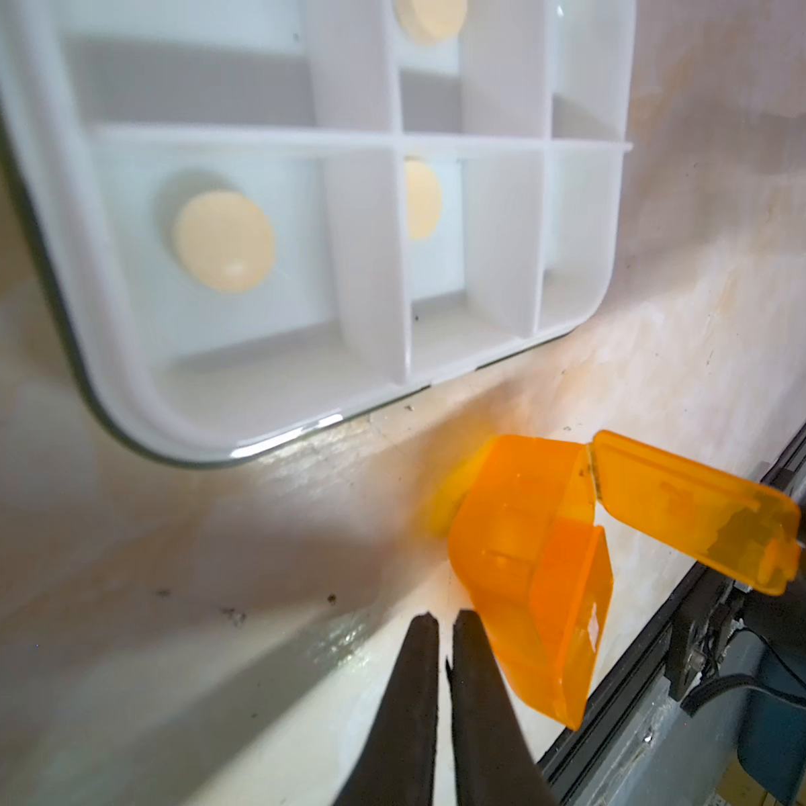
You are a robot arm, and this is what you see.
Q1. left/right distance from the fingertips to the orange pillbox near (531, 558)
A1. Right 0.7 in.

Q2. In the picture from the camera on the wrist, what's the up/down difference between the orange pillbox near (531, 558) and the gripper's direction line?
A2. Up 0.8 in.

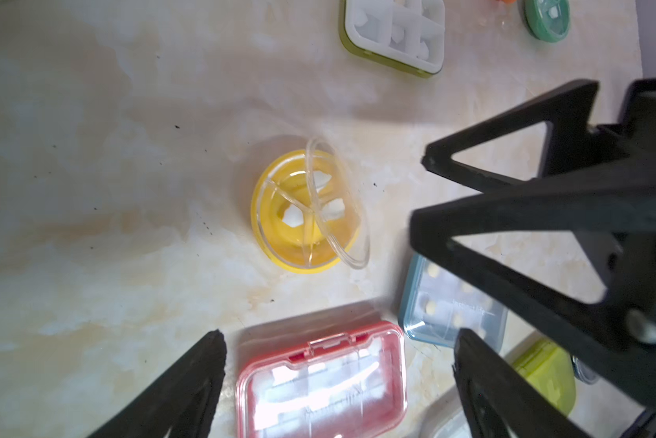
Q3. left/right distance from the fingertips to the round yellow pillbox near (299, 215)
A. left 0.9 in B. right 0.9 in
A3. A.

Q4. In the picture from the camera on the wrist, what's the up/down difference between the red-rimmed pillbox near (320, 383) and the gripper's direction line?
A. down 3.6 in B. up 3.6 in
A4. A.

